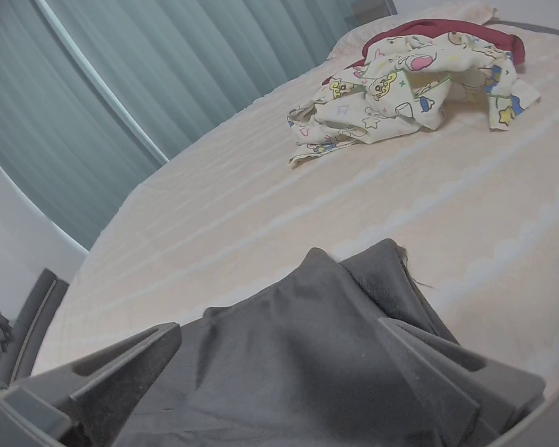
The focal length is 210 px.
Estimate the distance between the camera and the surface at 145,181. Round it.
Answer:
123 centimetres
Determine whether the surface at 165,101 or the surface at 375,347 is closer to the camera.
Answer:
the surface at 375,347
The surface at 215,255 closer than 10 centimetres to the lens?
Answer:
no
From the camera, how far is the surface at 396,234? Round it.
Answer:
17 centimetres
